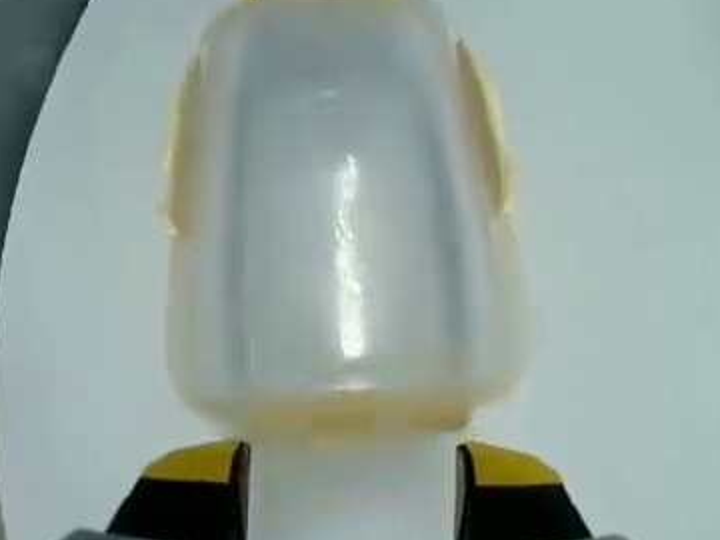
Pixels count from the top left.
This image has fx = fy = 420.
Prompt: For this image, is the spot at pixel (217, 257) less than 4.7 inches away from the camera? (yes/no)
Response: no

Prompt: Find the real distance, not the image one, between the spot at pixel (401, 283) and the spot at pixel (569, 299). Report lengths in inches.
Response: 3.6 inches

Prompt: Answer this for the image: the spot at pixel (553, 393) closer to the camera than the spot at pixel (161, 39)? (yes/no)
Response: yes

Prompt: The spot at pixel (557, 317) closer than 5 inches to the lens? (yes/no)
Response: no

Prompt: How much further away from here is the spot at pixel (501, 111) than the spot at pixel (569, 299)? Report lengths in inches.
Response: 1.2 inches

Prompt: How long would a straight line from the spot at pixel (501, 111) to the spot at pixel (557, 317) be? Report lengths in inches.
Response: 4.8 inches

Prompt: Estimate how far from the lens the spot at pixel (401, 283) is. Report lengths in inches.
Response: 7.2 inches

